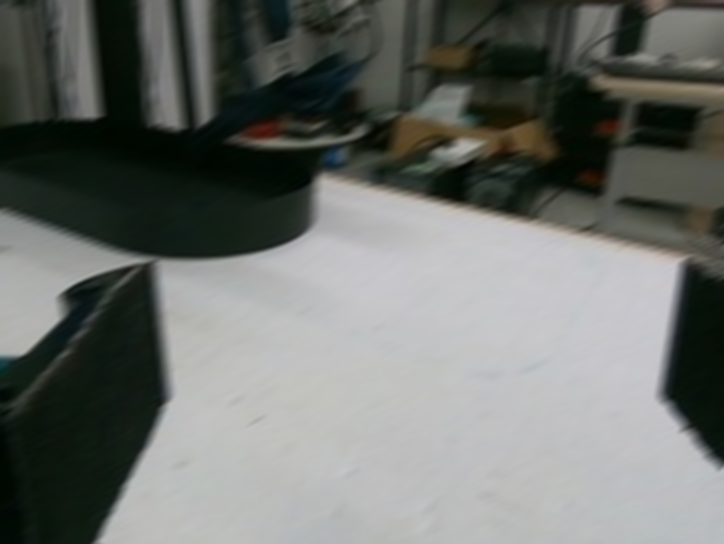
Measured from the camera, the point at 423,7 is 3427mm away.
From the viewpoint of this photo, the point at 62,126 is 546mm away.
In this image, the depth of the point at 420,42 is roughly 3491mm.
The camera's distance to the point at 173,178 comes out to 501mm.
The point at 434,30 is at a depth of 3438mm.
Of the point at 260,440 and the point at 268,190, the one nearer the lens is the point at 260,440.
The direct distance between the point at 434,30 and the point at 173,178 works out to 3232mm.
